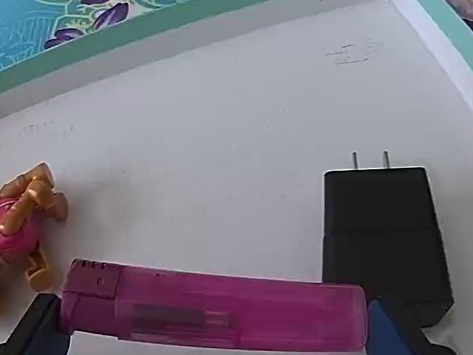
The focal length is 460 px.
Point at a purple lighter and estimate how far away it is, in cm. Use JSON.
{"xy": [108, 298], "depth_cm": 11.2}
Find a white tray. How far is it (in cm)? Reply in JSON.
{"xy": [187, 145], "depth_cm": 21.1}
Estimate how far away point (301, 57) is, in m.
0.226
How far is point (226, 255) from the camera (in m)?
0.179
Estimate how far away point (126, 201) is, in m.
0.203
